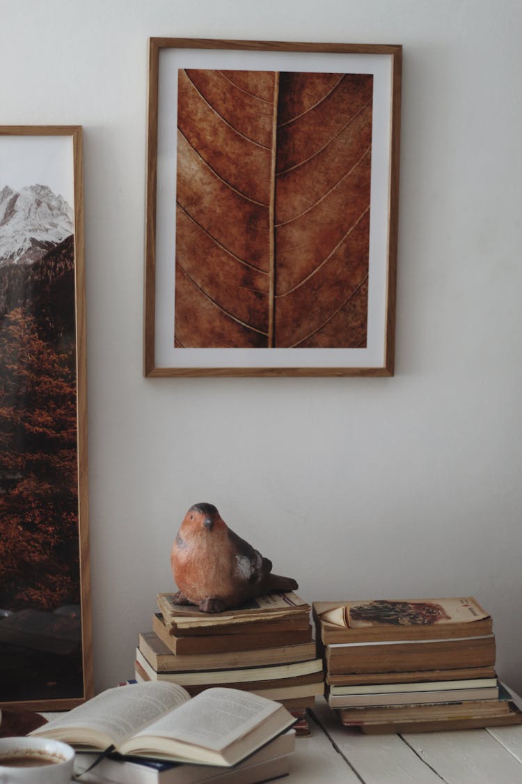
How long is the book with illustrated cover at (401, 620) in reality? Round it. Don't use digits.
Twenty centimetres.
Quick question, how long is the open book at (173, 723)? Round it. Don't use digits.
Twenty-seven centimetres.
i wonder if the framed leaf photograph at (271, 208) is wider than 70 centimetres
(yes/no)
No.
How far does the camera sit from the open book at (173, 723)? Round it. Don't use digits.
One hundred thirty-one centimetres.
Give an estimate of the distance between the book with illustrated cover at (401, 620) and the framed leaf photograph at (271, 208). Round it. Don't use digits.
Fifty-three centimetres.
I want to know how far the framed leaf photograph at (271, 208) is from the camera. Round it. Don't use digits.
One hundred sixty-three centimetres.
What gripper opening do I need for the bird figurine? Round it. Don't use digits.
Nine centimetres.
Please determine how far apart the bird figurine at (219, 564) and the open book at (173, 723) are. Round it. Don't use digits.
Twenty-one centimetres.
